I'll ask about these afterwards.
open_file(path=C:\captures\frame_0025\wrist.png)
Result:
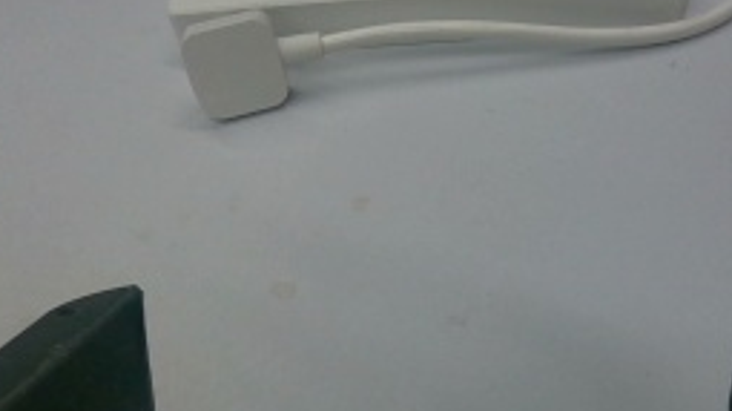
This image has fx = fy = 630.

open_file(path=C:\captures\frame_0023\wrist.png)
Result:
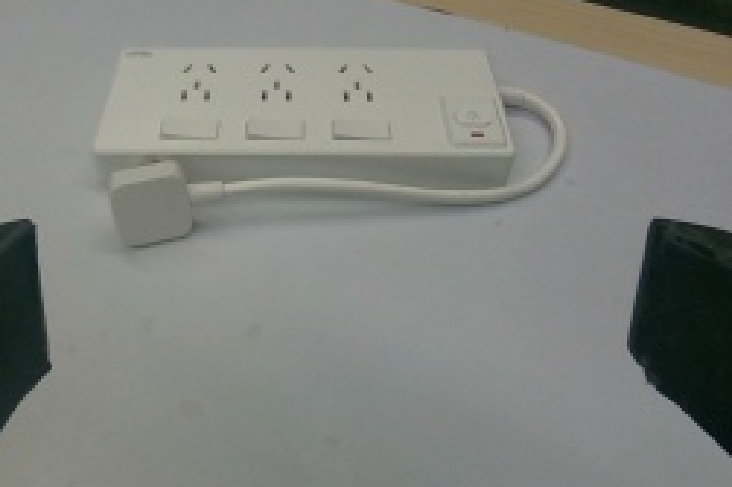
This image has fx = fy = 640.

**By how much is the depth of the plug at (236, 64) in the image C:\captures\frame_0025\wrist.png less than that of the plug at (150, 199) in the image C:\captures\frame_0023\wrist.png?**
0.057 m.

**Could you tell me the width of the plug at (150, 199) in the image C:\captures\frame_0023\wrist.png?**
Roughly 0.035 m.

